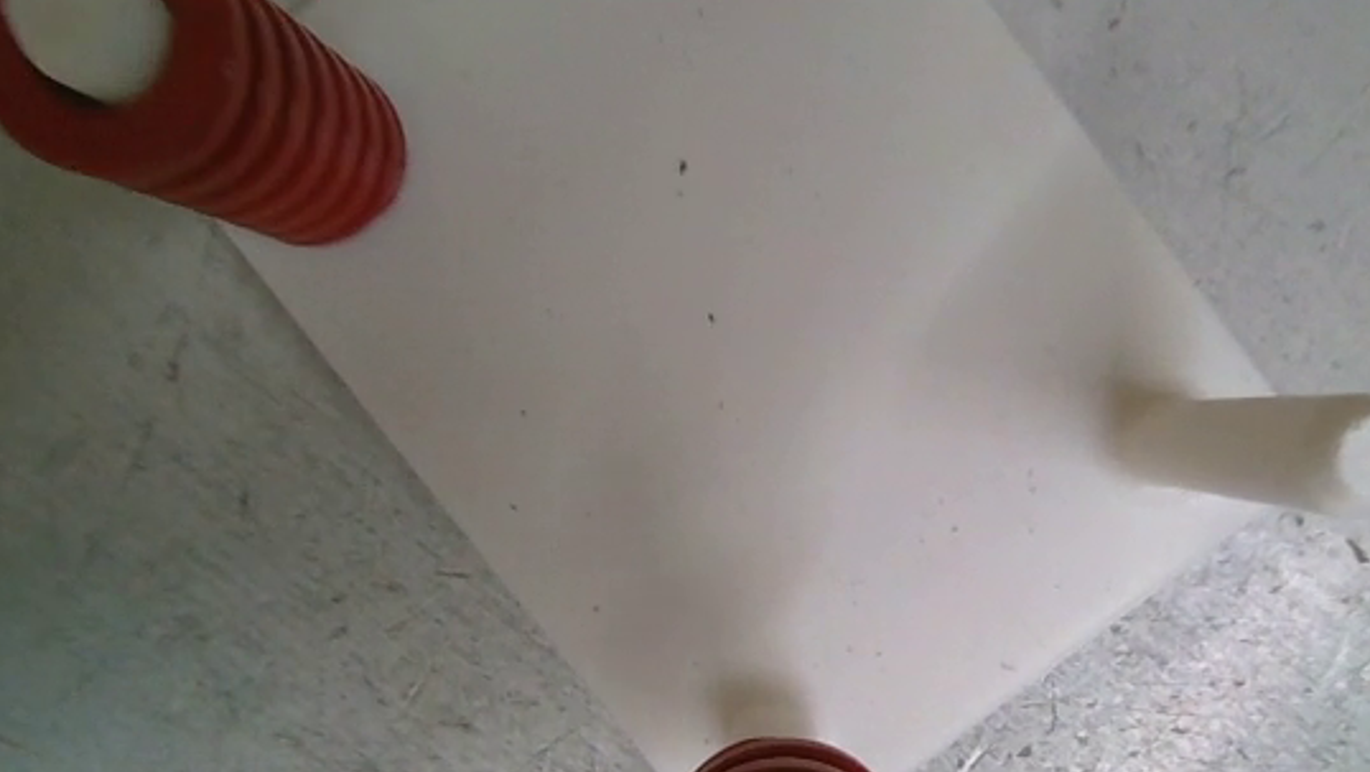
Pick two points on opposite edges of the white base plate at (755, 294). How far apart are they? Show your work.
Actual span ≈ 12.5 cm
Opposite edges: (449, 508), (1030, 66)
Span in pixels = √((1030 − 449)² + (508 − 66)²) = 730 px
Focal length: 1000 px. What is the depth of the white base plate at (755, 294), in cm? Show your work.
Distance from the camera = focal length × actual span ÷ span in pixels = 1000 × 12.5 ÷ 730 = 17.1 cm
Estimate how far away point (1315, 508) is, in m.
0.114
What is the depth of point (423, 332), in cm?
16.1
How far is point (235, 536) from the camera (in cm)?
17.9
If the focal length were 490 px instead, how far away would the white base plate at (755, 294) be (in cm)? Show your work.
Distance from the camera = focal length × actual span ÷ span in pixels = 490 × 12.5 ÷ 730 = 8.4 cm
